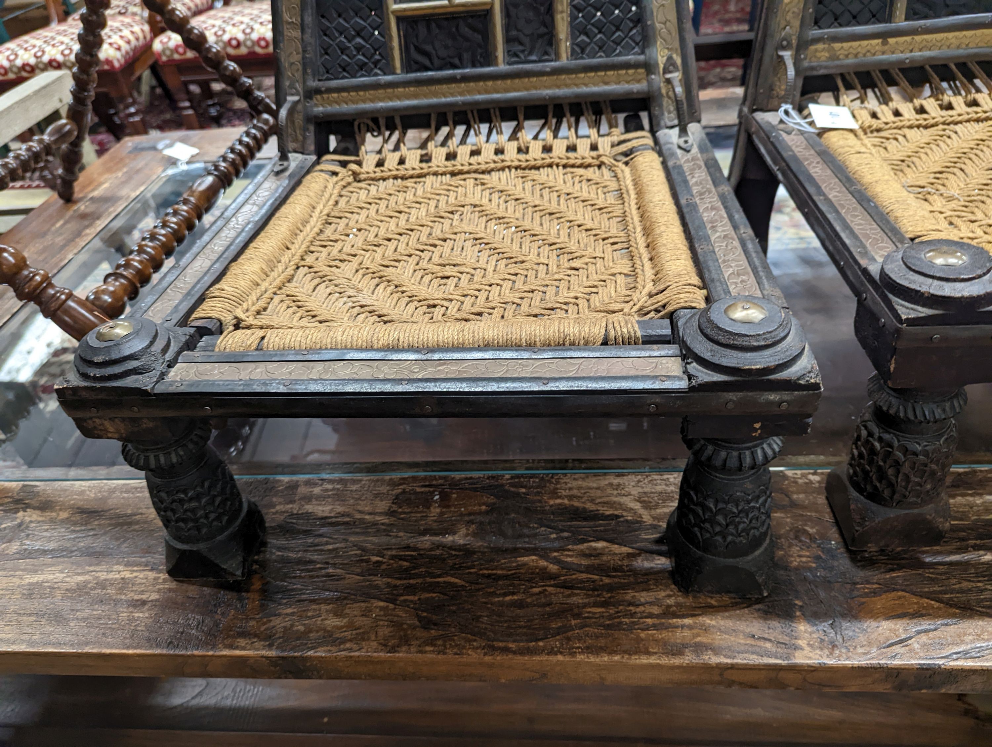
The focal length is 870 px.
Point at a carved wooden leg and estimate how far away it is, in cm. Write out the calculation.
Location: (898, 469)
Edges: (874, 547), (922, 392)
Apparent size = sqrt((922 - 874)^2 + (547 - 392)^2) = 162 px
Actual size ≈ 11.8 cm
Distance from the camera = focal length * actual size / apparent size = 870 * 11.8 / 162 = 63.4 cm
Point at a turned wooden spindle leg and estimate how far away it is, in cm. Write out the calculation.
Location: (178, 221)
Edges: (100, 309), (271, 118)
Apparent size = sqrt((271 - 100)^2 + (309 - 118)^2) = 256 px
Actual size ≈ 26.0 cm
Distance from the camera = focal length * actual size / apparent size = 870 * 26.0 / 256 = 88.4 cm
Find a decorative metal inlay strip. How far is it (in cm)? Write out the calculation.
Location: (429, 369)
Edges: (167, 377), (679, 365)
Apparent size = sqrt((679 - 167)^2 + (377 - 365)^2) = 512 px
Actual size ≈ 33.3 cm
Distance from the camera = focal length * actual size / apparent size = 870 * 33.3 / 512 = 56.6 cm
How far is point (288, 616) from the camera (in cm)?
65.4
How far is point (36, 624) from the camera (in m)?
0.662
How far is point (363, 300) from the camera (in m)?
0.653
